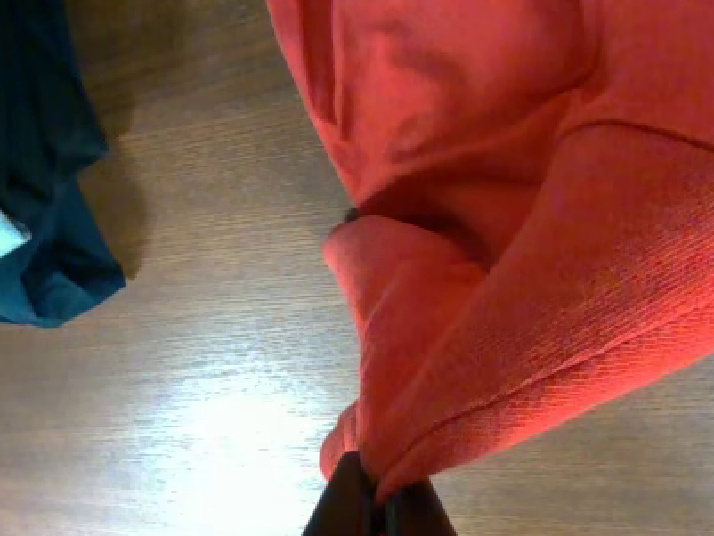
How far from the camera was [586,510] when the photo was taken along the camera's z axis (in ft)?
0.896

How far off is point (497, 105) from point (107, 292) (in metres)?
0.209

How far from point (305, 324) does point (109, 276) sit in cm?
10.4

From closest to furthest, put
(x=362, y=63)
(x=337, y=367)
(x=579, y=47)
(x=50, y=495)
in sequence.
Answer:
1. (x=579, y=47)
2. (x=362, y=63)
3. (x=337, y=367)
4. (x=50, y=495)

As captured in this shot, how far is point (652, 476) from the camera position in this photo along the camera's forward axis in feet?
0.844

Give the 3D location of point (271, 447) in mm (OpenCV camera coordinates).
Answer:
(-47, 100, 322)

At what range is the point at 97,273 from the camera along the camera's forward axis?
294 millimetres

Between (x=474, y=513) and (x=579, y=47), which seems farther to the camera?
(x=474, y=513)

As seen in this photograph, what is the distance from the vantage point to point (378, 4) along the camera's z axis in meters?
0.223

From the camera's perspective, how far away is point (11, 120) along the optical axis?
0.240 meters

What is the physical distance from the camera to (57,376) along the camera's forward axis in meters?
0.355

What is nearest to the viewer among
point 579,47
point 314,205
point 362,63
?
point 579,47

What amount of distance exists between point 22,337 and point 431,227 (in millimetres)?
265

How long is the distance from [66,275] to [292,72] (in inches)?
5.68

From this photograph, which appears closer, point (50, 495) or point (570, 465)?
point (570, 465)

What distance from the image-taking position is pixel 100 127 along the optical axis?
288 millimetres

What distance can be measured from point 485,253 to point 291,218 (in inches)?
3.75

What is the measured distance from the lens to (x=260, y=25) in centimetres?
24.9

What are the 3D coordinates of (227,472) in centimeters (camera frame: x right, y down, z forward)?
(-7.5, 11.9, 33.8)

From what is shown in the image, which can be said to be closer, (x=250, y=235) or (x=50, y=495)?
(x=250, y=235)

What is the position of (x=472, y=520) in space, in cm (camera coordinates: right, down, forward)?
(6.1, 13.2, 29.6)

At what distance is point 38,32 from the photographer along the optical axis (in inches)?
10.19

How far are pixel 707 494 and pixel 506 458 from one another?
0.091 metres
